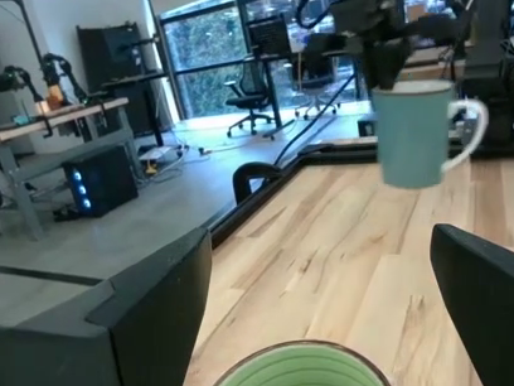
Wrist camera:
The end-effector-frame vertical offset from the gripper line to the green mug at [297, 368] comes out to 4.2 in down.
Distance from the fingertips to the teal mug at [418, 106]: 15.5 in.
The sideways correction needed to align the end effector with the handle is 7.6 in right.
The green mug at [297, 368] lies at roughly 8.1 in from the camera.
